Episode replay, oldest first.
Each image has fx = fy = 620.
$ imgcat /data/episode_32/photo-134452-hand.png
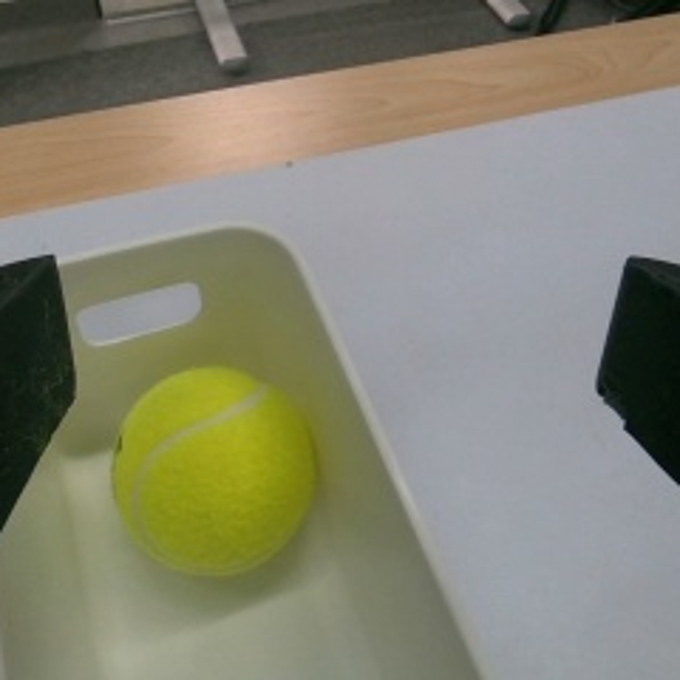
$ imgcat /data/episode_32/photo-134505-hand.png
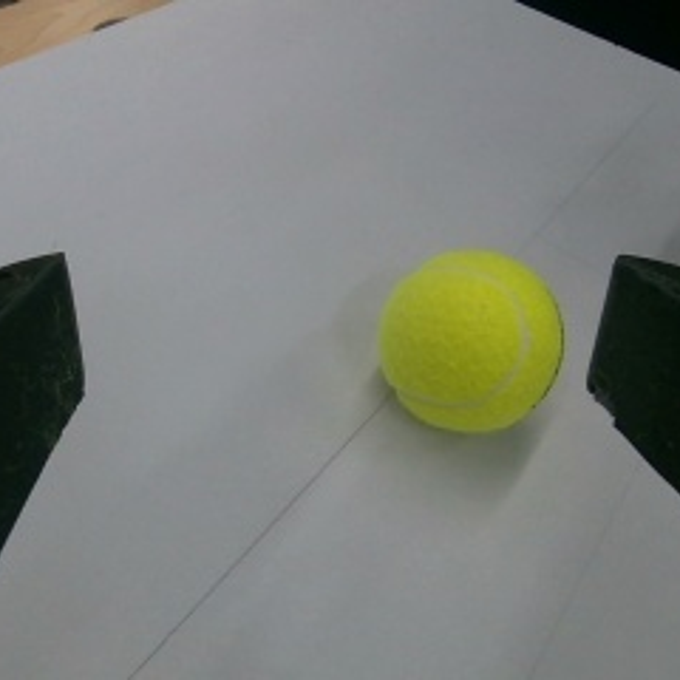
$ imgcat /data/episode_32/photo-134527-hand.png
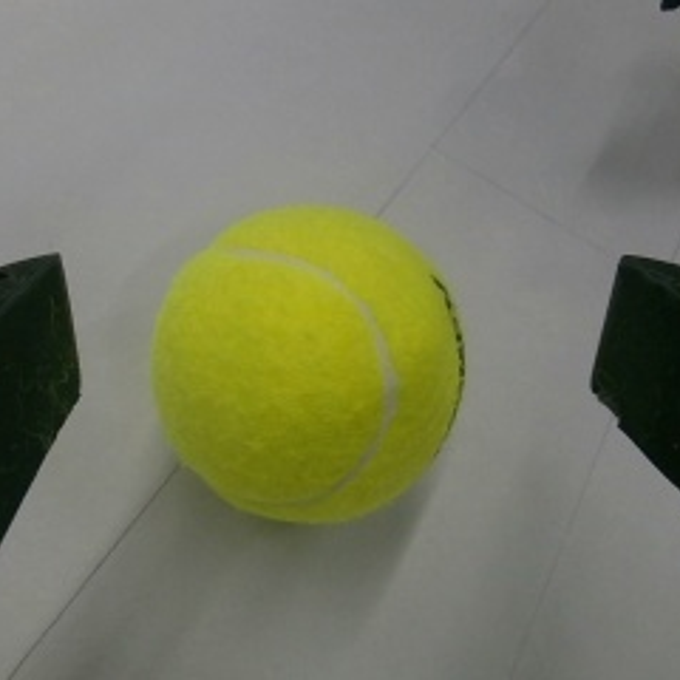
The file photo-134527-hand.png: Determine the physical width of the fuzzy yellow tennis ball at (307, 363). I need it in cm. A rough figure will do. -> 6
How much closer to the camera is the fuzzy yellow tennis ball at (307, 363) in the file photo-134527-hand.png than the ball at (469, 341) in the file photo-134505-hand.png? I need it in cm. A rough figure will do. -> 9
